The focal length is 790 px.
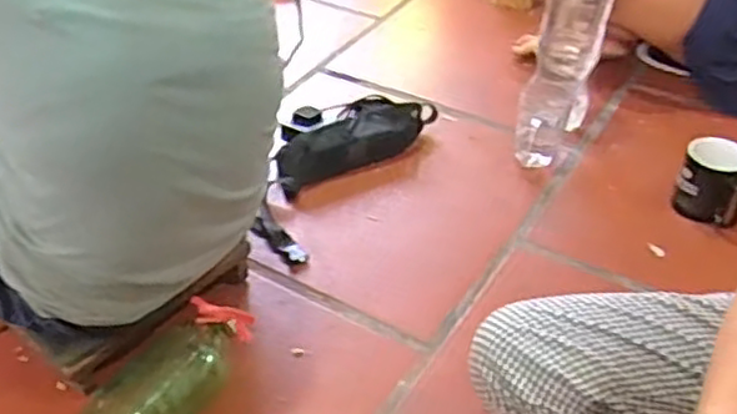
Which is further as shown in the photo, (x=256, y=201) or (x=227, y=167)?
(x=256, y=201)

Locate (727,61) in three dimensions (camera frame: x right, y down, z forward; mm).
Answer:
(590, -238, 1401)

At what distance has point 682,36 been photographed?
1396 mm

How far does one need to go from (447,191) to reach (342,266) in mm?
220

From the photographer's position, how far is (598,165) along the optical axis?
133.0 centimetres

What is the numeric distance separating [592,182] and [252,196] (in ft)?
2.093

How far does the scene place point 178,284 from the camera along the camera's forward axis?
0.894m

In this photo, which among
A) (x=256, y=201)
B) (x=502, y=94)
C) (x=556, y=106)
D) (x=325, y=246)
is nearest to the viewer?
(x=256, y=201)

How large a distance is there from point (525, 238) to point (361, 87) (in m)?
0.484

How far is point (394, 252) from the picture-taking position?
114.3 centimetres

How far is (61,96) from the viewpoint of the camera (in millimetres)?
680

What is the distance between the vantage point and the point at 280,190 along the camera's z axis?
1.247 m

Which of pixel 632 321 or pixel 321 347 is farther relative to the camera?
pixel 321 347

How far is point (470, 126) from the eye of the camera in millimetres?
1394

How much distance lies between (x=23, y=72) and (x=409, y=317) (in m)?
0.580

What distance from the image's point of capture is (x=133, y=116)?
0.721 meters

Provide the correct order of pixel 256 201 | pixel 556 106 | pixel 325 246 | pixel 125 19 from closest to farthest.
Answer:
pixel 125 19 → pixel 256 201 → pixel 325 246 → pixel 556 106

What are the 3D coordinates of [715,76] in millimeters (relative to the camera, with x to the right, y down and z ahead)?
(578, -217, 1418)

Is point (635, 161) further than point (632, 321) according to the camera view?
Yes

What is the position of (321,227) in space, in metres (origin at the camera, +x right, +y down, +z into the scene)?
(-0.072, 0.032, 1.184)

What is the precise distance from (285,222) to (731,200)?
0.631 m

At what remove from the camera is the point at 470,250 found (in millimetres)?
1127

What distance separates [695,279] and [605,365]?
0.384 meters
